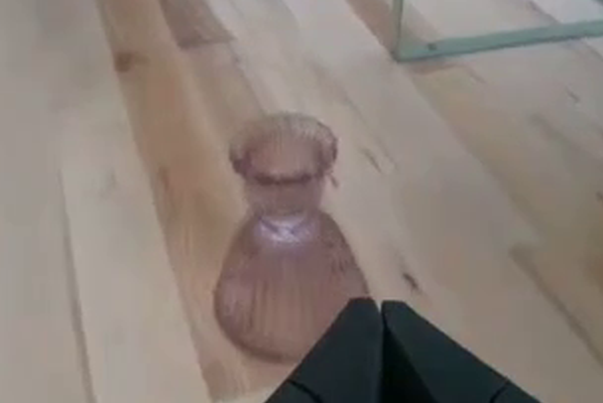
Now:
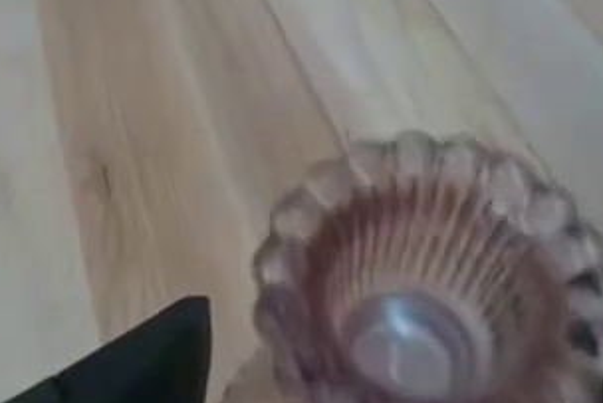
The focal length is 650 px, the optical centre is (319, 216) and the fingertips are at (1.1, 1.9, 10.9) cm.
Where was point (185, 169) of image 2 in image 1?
[208, 174]
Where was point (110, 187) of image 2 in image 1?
[167, 179]
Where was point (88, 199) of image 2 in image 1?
[157, 185]
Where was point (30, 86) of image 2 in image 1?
[123, 138]
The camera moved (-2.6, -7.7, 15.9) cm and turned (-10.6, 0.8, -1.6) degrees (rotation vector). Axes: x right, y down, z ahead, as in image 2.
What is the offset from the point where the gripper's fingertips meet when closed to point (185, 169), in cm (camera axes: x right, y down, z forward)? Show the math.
Same point in image 1: (208, 174)
Lens distortion: small
Without the rotation = (208, 174) rotated by (10.6, -0.8, 1.6) degrees = (198, 47)
Disparity in y = 47 − 169 = -122 px
Pixels from centre = 47 − 216 = -169 px
Depth = (focal length × move down − pixels from centre × move ahead) ÷ disparity = (650 × (-7.7) − (-169) × 15.9) ÷ (-122) = (-5005 − (-2687.1)) ÷ (-122) = -2317.9 ÷ (-122) = 19.0 cm
Right of the camera = (x − centre x) × depth ÷ focal length = (185 − 319) × 19.0 ÷ 650 = -3.9 cm
Down from the camera = (y − centre y) × depth ÷ focal length = (169 − 216) × 19.0 ÷ 650 = -1.4 cm
Offset = (right, down, depth) − fingertips = (-3.9, -1.4, 19.0) − (1.1, 1.9, 10.9) = (-5.0, -3.3, 8.1) cm
Would closing now pinch that exact spot? no
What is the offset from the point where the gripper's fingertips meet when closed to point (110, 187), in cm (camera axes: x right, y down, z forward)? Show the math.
Same point in image 1: (167, 179)
Lens distortion: small
Without the rotation = (167, 179) rotated by (10.6, -0.8, 1.6) degrees = (156, 51)
Disparity in y = 51 − 187 = -136 px
Pixels from centre = 51 − 216 = -165 px
Depth = (focal length × move down − pixels from centre × move ahead) ÷ disparity = (650 × (-7.7) − (-165) × 15.9) ÷ (-136) = (-5005 − (-2623.5)) ÷ (-136) = -2381.5 ÷ (-136) = 17.5 cm
Right of the camera = (x − centre x) × depth ÷ focal length = (110 − 319) × 17.5 ÷ 650 = -5.6 cm
Down from the camera = (y − centre y) × depth ÷ focal length = (187 − 216) × 17.5 ÷ 650 = -0.8 cm
Offset = (right, down, depth) − fingertips = (-5.6, -0.8, 17.5) − (1.1, 1.9, 10.9) = (-6.7, -2.7, 6.6) cm
Would closing now pinch that exact spot? no
